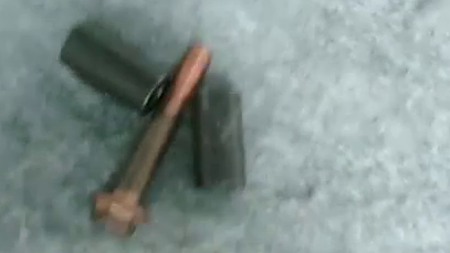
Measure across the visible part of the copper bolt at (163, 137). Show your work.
Actual size ≈ 6.6 cm
Endpoints: (108, 226), (207, 68)
Size in the image = √((207 - 108)² + (226 - 68)²) = 186 px
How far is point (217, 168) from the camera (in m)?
0.178
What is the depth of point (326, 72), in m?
0.191
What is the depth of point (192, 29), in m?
0.186
